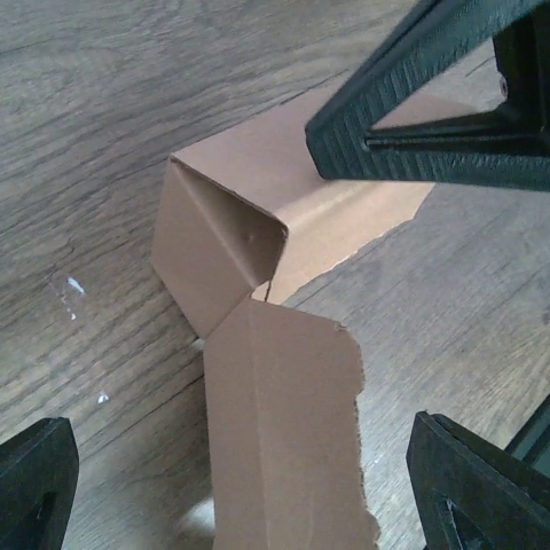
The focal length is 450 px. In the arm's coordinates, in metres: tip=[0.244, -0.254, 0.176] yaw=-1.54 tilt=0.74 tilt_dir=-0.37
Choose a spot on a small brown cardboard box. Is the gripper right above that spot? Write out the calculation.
Small brown cardboard box: at (252, 224)
Spot straight below the gripper: (143, 408)
Error right in the image ≈ 0.022 m
Error up in the image ≈ 0.070 m
Image right, in the arm's axes = (cos(yaw), sin(yaw)) = (cos(-1.54), sin(-1.54)) = (0.031, -1.000)
Image up, in the arm's axes = (-sin(yaw), cos(yaw)) = (1.000, 0.031)
Move = error right * image right + error up * image up = 0.022 * (0.031, -1.000) + 0.070 * (1.000, 0.031) = (0.071, -0.020) m
Goal = tip + move = (0.244, -0.254) + (0.071, -0.020) = (0.315, -0.274) m
Distance to move = sqrt(0.071^2 + (-0.020)^2) = 0.074 m
Lined up (within 0.02 m)? 0.074 >= 0.02, so no
